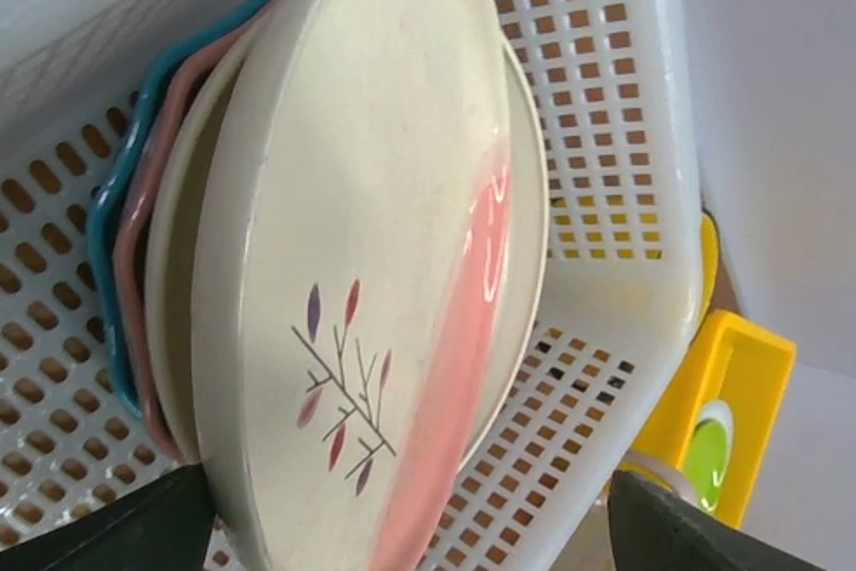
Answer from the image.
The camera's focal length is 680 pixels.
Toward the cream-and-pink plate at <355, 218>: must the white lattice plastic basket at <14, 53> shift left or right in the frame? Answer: right
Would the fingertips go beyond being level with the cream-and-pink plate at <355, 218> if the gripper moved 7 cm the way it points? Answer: yes
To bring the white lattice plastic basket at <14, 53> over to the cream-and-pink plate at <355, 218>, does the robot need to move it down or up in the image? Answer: down
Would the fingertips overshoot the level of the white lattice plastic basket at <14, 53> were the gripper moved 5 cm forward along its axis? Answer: yes
